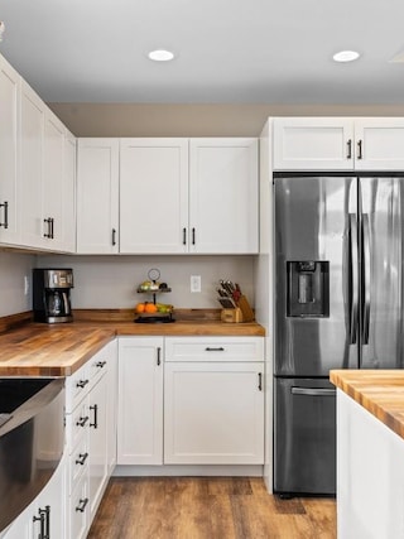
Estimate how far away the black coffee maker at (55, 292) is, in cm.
343.4
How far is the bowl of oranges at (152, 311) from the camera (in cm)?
346.5
